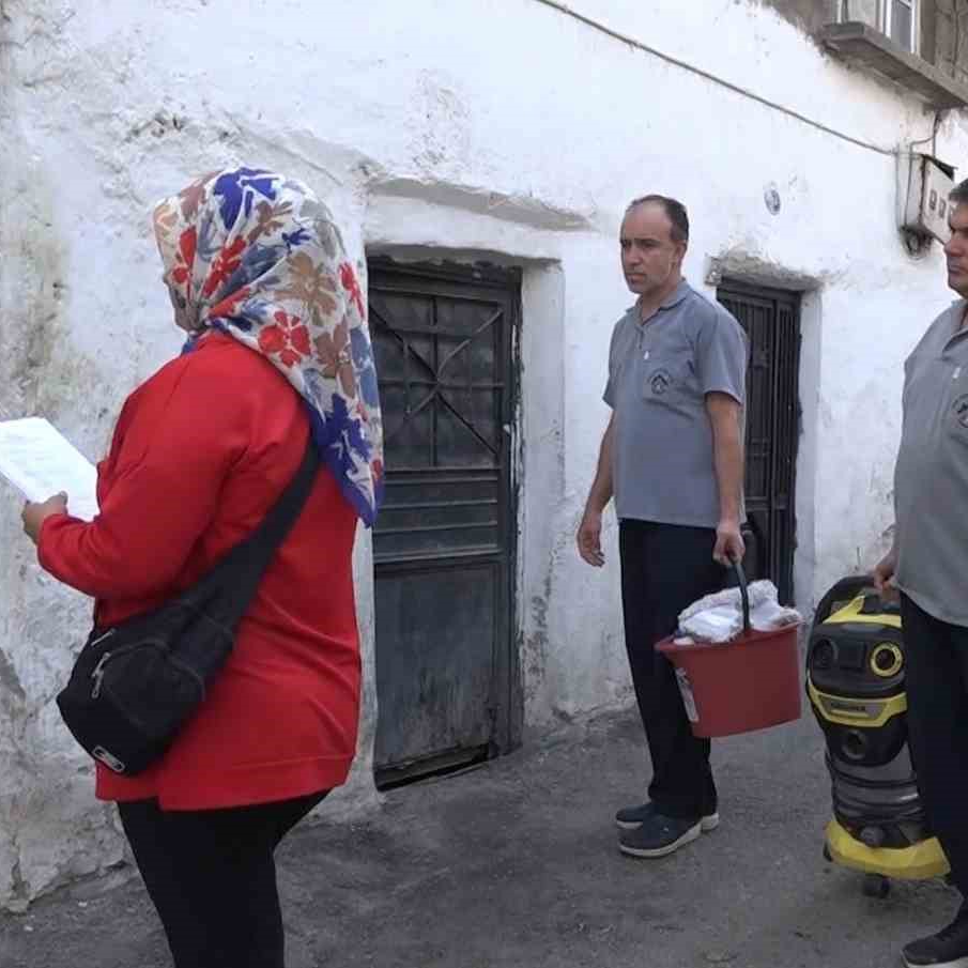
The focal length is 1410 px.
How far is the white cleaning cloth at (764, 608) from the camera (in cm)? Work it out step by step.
Edge pixels: (679, 639), (796, 609)
True size ≈ 32.9 cm
Size in the image = √((796 - 679)² + (639 - 609)²) = 121 px
Distance = focal length · true size / size in the image = 1410 · 32.9 / 121 = 383.4 cm
